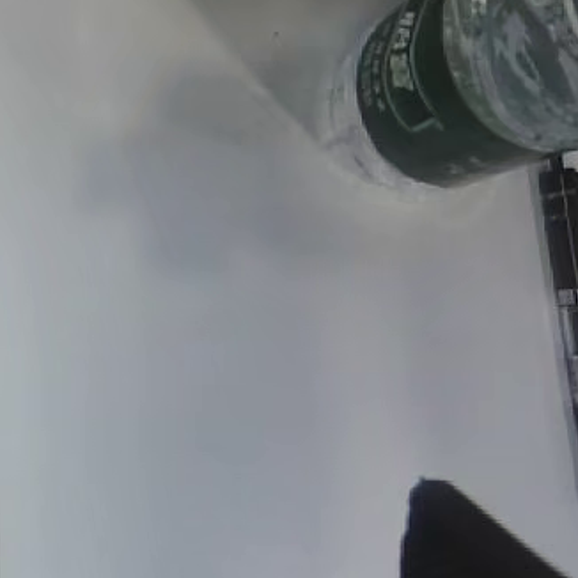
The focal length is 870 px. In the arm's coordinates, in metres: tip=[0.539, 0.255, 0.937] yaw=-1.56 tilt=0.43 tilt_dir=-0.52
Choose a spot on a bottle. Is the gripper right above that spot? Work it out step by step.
Bottle: at (568, 32)
Spot straight below the gripper: (80, 413)
Error right in the picture ≈ 0.088 m
Error up in the picture ≈ 0.092 m
Picture right, in the arm's axes = (cos(yaw), sin(yaw)) = (cos(-1.56), sin(-1.56)) = (0.011, -1.000)
Picture up, in the arm's axes = (-sin(yaw), cos(yaw)) = (1.000, 0.011)
Move = error right * picture right + error up * picture up = 0.088 * (0.011, -1.000) + 0.092 * (1.000, 0.011) = (0.093, -0.087) m
Goal = tip + move = (0.539, 0.255) + (0.093, -0.087) = (0.632, 0.168) m
Distance to move = sqrt(0.093^2 + (-0.087)^2) = 0.127 m
Lined up (within 0.02 m)? 0.127 >= 0.02, so no
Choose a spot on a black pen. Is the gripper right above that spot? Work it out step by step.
Black pen: at (564, 192)
Spot straight below the gripper: (80, 413)
Error right in the picture ≈ 0.167 m
Error up in the picture ≈ 0.076 m
Picture right, in the arm's axes = (cos(yaw), sin(yaw)) = (cos(-1.56), sin(-1.56)) = (0.011, -1.000)
Picture up, in the arm's axes = (-sin(yaw), cos(yaw)) = (1.000, 0.011)
Move = error right * picture right + error up * picture up = 0.167 * (0.011, -1.000) + 0.076 * (1.000, 0.011) = (0.078, -0.166) m
Goal = tip + move = (0.539, 0.255) + (0.078, -0.166) = (0.617, 0.089) m
Distance to move = sqrt(0.078^2 + (-0.166)^2) = 0.183 m
Lined up (within 0.02 m)? 0.183 >= 0.02, so no
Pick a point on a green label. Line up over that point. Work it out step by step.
Green label: at (419, 121)
Spot straight below the gripper: (80, 413)
Error right in the picture ≈ 0.087 m
Error up in the picture ≈ 0.086 m
Picture right, in the arm's axes = (cos(yaw), sin(yaw)) = (cos(-1.56), sin(-1.56)) = (0.011, -1.000)
Picture up, in the arm's axes = (-sin(yaw), cos(yaw)) = (1.000, 0.011)
Move = error right * picture right + error up * picture up = 0.087 * (0.011, -1.000) + 0.086 * (1.000, 0.011) = (0.087, -0.086) m
Goal = tip + move = (0.539, 0.255) + (0.087, -0.086) = (0.626, 0.169) m
Distance to move = sqrt(0.087^2 + (-0.086)^2) = 0.122 m
Already lined up (within 0.02 m)? 0.122 >= 0.02, so no
